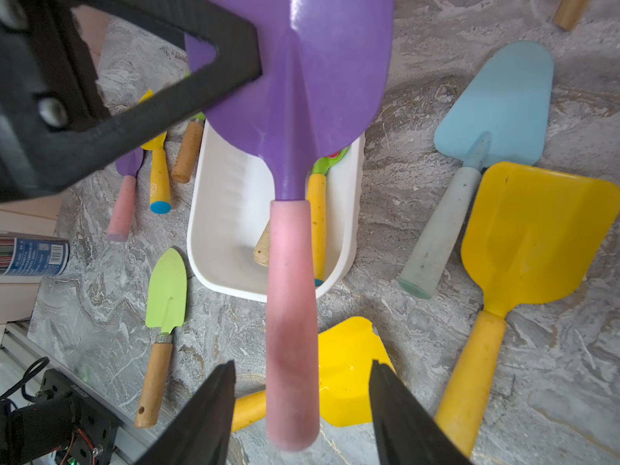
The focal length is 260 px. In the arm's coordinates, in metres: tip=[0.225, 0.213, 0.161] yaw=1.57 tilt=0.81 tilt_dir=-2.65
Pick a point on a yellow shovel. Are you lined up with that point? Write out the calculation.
Yellow shovel: at (539, 233)
Spot straight below the gripper: (316, 371)
Offset right in the image ≈ 0.114 m
Offset up in the image ≈ 0.067 m
Image right, in the arm's axes = (cos(yaw), sin(yaw)) = (cos(1.57), sin(1.57)) = (0.001, 1.000)
Image up, in the arm's axes = (-sin(yaw), cos(yaw)) = (-1.000, 0.001)
Move = offset right * image right + offset up * image up = 0.114 * (0.001, 1.000) + 0.067 * (-1.000, 0.001) = (-0.067, 0.114) m
Goal = tip + move = (0.225, 0.213) + (-0.067, 0.114) = (0.158, 0.327) m
Length of the move = sqrt((-0.067)^2 + 0.114^2) = 0.132 m
Lined up (within 0.02 m)? 0.132 >= 0.02, so no
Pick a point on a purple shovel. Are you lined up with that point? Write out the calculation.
Purple shovel: at (289, 121)
Spot straight below the gripper: (316, 371)
Offset right in the image ≈ 0.001 m
Offset up in the image ≈ 0.088 m
Image right, in the arm's axes = (cos(yaw), sin(yaw)) = (cos(1.57), sin(1.57)) = (0.001, 1.000)
Image up, in the arm's axes = (-sin(yaw), cos(yaw)) = (-1.000, 0.001)
Move = offset right * image right + offset up * image up = 0.001 * (0.001, 1.000) + 0.088 * (-1.000, 0.001) = (-0.088, 0.001) m
Goal = tip + move = (0.225, 0.213) + (-0.088, 0.001) = (0.137, 0.214) m
Length of the move = sqrt((-0.088)^2 + 0.001^2) = 0.088 m
Lined up (within 0.02 m)? 0.088 >= 0.02, so no
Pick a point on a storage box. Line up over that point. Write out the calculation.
Storage box: at (229, 201)
Spot straight below the gripper: (316, 371)
Offset right in the image ≈ -0.157 m
Offset up in the image ≈ 0.123 m
Image right, in the arm's axes = (cos(yaw), sin(yaw)) = (cos(1.57), sin(1.57)) = (0.001, 1.000)
Image up, in the arm's axes = (-sin(yaw), cos(yaw)) = (-1.000, 0.001)
Move = offset right * image right + offset up * image up = -0.157 * (0.001, 1.000) + 0.123 * (-1.000, 0.001) = (-0.123, -0.157) m
Goal = tip + move = (0.225, 0.213) + (-0.123, -0.157) = (0.102, 0.056) m
Length of the move = sqrt((-0.123)^2 + (-0.157)^2) = 0.199 m
Lined up to begin with (within 0.02 m)? 0.199 >= 0.02, so no
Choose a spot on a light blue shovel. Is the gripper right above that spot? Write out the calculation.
Light blue shovel: at (498, 105)
Spot straight below the gripper: (316, 371)
Offset right in the image ≈ 0.103 m
Offset up in the image ≈ 0.166 m
Image right, in the arm's axes = (cos(yaw), sin(yaw)) = (cos(1.57), sin(1.57)) = (0.001, 1.000)
Image up, in the arm's axes = (-sin(yaw), cos(yaw)) = (-1.000, 0.001)
Move = offset right * image right + offset up * image up = 0.103 * (0.001, 1.000) + 0.166 * (-1.000, 0.001) = (-0.166, 0.103) m
Goal = tip + move = (0.225, 0.213) + (-0.166, 0.103) = (0.059, 0.316) m
Length of the move = sqrt((-0.166)^2 + 0.103^2) = 0.195 m
Lined up (within 0.02 m)? 0.195 >= 0.02, so no
